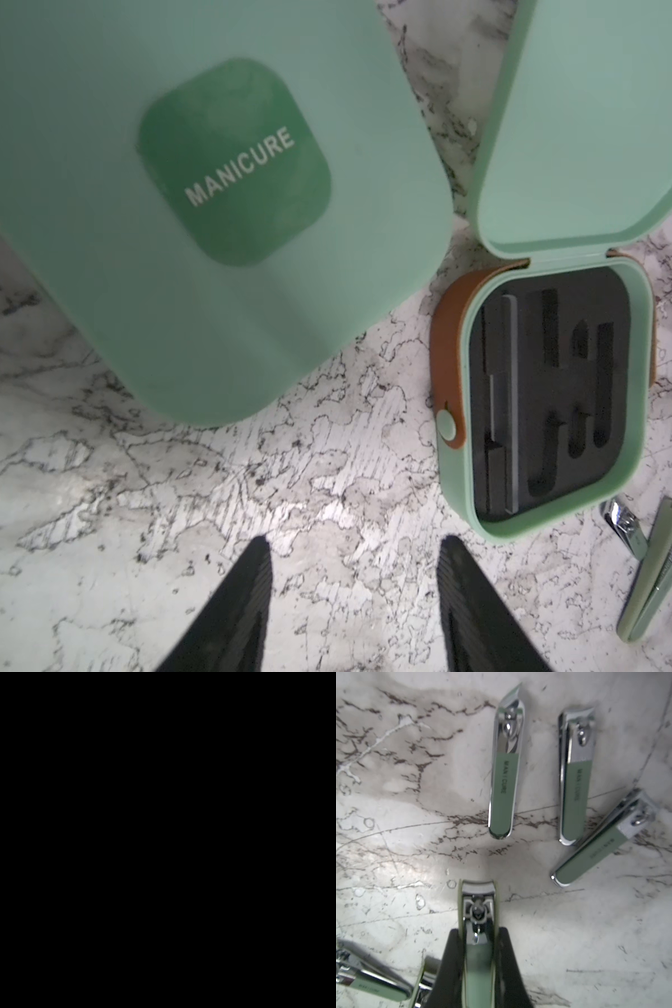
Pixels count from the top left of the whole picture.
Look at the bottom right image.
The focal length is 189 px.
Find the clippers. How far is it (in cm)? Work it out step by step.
Location: (503, 774)
Edge pixels: (492, 761), (520, 762)
Size in the image = √((520 − 492)² + (762 − 761)²) = 28 px
Real size ≈ 1.2 cm
Depth = focal length × real size / size in the image = 189 × 1.2 / 28 = 8.1 cm
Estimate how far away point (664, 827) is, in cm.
9.8
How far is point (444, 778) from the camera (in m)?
0.094
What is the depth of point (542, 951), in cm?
12.0
